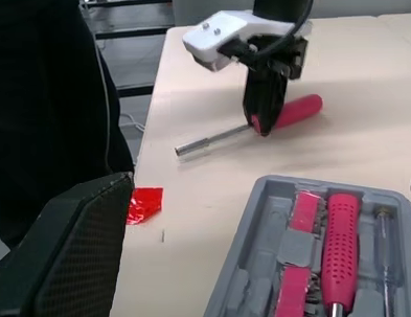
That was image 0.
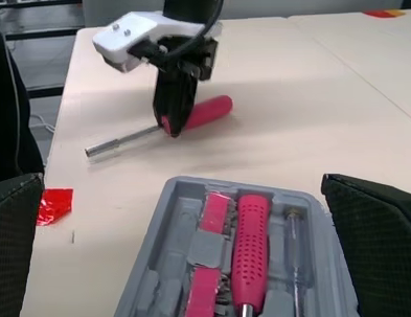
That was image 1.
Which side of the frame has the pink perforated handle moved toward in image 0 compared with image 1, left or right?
Right
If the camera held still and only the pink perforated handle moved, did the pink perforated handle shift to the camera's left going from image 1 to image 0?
No
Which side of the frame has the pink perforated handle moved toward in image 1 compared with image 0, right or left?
Left
